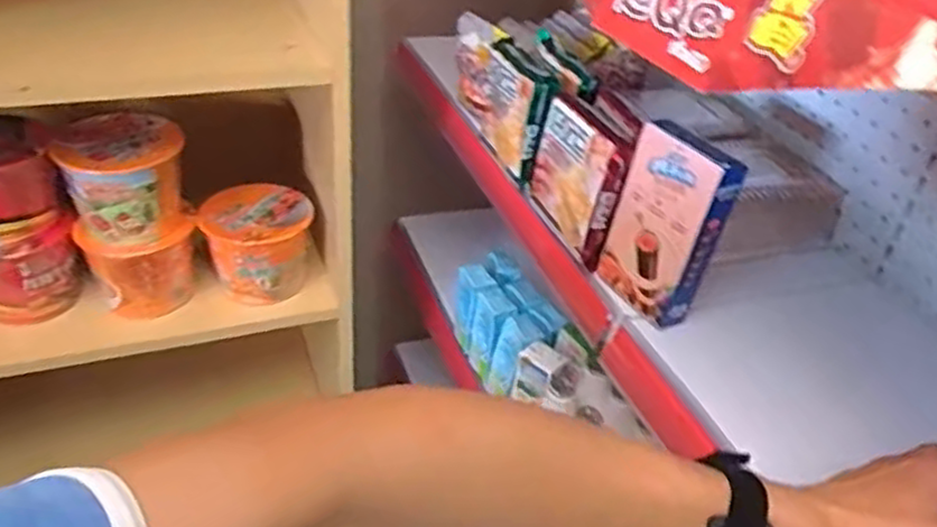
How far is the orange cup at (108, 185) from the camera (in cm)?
87.3
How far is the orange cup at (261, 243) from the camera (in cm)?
96.0
